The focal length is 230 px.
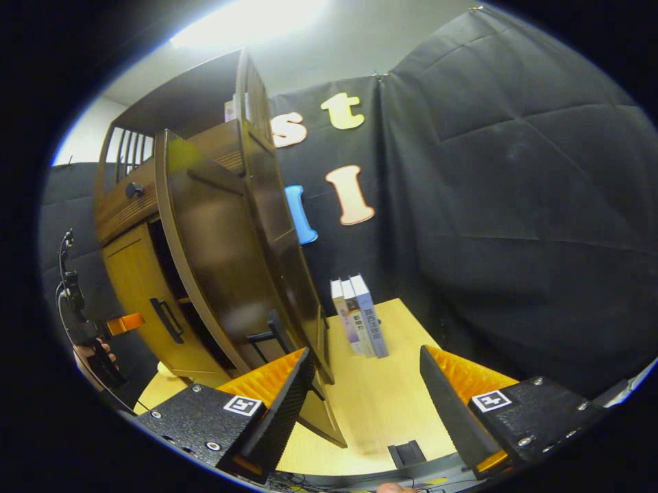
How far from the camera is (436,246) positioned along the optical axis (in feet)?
2.332

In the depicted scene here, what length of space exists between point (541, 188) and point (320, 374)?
73.4 cm

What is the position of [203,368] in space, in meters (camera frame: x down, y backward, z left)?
(0.403, -0.486, 0.401)

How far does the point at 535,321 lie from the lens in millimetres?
327

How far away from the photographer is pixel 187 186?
14.9 cm

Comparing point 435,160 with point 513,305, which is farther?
point 435,160

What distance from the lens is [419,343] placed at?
1.776 ft

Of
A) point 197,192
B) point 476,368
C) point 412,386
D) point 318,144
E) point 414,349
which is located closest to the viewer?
point 476,368

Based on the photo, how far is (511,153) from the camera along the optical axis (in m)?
0.330

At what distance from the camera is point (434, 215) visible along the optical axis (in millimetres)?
698

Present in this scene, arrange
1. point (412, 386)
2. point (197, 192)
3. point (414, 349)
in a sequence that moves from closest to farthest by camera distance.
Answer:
point (197, 192) → point (412, 386) → point (414, 349)

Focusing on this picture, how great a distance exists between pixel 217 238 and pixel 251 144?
0.345m

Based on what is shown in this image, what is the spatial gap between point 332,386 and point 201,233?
1.809ft

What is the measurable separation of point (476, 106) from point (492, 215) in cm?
35.7

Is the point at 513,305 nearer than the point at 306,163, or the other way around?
the point at 513,305

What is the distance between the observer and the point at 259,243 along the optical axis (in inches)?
15.91

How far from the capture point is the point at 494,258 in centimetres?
45.9

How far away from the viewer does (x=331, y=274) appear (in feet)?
3.428

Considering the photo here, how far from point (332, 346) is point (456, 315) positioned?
48.2 centimetres

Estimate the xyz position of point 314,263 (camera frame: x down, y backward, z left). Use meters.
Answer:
(0.090, -1.035, 0.071)

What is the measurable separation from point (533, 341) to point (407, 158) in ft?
2.827

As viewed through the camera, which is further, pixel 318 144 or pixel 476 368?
pixel 318 144

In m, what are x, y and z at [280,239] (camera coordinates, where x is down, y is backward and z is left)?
(-0.020, -0.528, 0.119)
